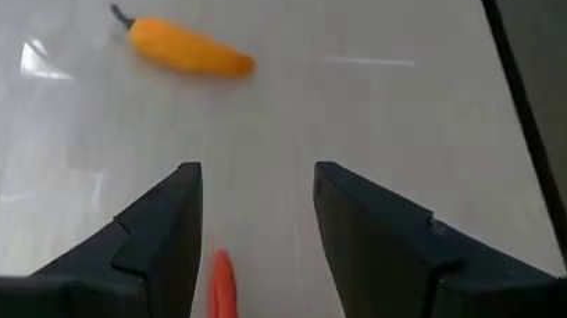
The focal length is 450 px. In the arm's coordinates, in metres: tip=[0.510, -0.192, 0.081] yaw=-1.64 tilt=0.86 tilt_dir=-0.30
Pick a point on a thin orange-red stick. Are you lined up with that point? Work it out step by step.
Thin orange-red stick: pixel (223, 300)
Where the gripper would land, going straight down: (198, 245)
Offset right in the picture ≈ 0.008 m
Offset up in the picture ≈ -0.019 m
Picture right, in the arm's axes = (cos(yaw), sin(yaw)) = (cos(-1.64), sin(-1.64)) = (-0.069, -0.998)
Picture up, in the arm's axes = (-sin(yaw), cos(yaw)) = (0.998, -0.069)
Move = offset right * picture right + offset up * picture up = 0.008 * (-0.069, -0.998) + (-0.019) * (0.998, -0.069) = (-0.020, -0.007) m
Goal = tip + move = (0.510, -0.192) + (-0.020, -0.007) = (0.490, -0.199) m
Distance to move = sqrt((-0.020)^2 + (-0.007)^2) = 0.021 m
Lined up (within 0.02 m)? 0.021 >= 0.02, so no
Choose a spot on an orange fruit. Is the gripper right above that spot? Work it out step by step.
Orange fruit: pixel (188, 47)
Where the gripper would land, going straight down: (198, 245)
Offset right in the picture ≈ -0.009 m
Offset up in the picture ≈ 0.077 m
Picture right, in the arm's axes = (cos(yaw), sin(yaw)) = (cos(-1.64), sin(-1.64)) = (-0.069, -0.998)
Picture up, in the arm's axes = (-sin(yaw), cos(yaw)) = (0.998, -0.069)
Move = offset right * picture right + offset up * picture up = -0.009 * (-0.069, -0.998) + 0.077 * (0.998, -0.069) = (0.077, 0.004) m
Goal = tip + move = (0.510, -0.192) + (0.077, 0.004) = (0.587, -0.188) m
Distance to move = sqrt(0.077^2 + 0.004^2) = 0.077 m
Lined up (within 0.02 m)? 0.077 >= 0.02, so no
